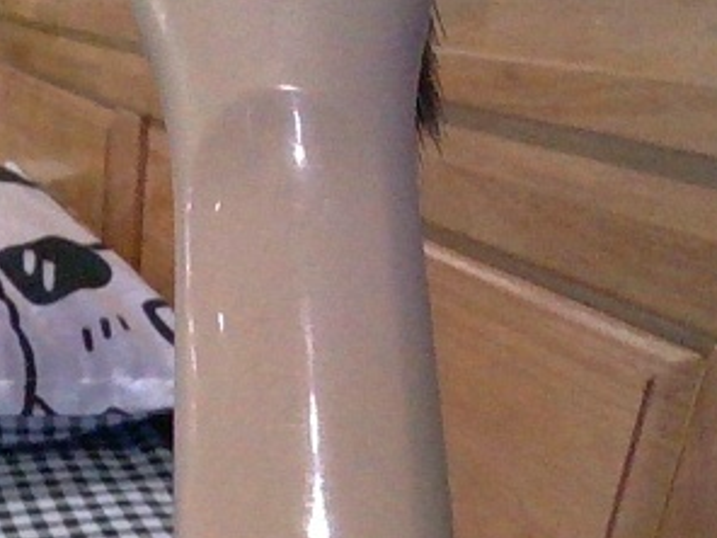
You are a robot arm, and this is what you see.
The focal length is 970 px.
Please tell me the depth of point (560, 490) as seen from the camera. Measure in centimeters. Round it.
45 cm
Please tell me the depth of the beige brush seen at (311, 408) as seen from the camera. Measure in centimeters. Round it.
8 cm
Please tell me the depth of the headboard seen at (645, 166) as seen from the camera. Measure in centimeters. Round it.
43 cm
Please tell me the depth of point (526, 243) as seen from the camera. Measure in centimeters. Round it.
48 cm
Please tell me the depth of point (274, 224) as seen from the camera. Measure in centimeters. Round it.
9 cm
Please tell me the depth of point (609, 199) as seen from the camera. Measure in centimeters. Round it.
44 cm
